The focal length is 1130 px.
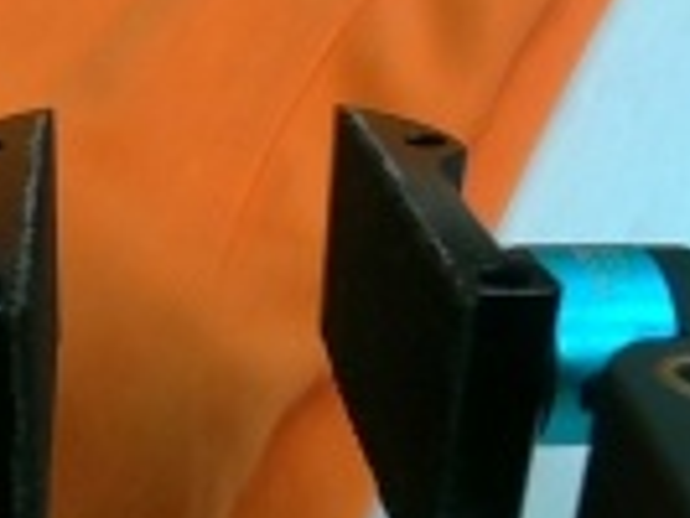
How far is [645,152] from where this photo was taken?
176 mm

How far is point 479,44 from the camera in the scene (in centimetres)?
17.8

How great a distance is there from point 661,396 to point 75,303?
0.252ft

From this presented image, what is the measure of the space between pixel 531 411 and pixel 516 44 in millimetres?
107

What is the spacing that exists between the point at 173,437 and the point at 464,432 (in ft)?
0.160

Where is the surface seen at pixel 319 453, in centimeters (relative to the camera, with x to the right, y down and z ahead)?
(-0.3, 2.2, 13.0)

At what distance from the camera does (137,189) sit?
0.148m

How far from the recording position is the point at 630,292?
0.088 m

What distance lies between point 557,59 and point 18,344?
0.127m

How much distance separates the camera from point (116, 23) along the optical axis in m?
0.168

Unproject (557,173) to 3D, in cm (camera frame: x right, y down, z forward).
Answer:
(2.9, -1.2, 17.1)

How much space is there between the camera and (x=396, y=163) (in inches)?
3.91

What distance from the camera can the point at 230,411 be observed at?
0.127m

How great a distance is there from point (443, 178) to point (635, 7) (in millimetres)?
108

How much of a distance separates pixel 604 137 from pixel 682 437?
0.109 metres

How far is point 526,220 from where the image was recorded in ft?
0.544

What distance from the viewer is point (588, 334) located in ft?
0.282

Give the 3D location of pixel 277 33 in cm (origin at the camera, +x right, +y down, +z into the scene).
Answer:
(-1.1, -3.4, 17.1)
